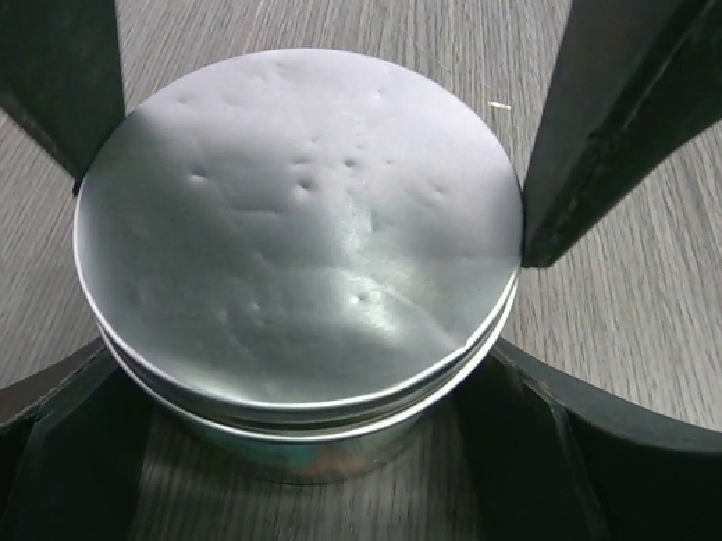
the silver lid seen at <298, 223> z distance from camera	9 cm
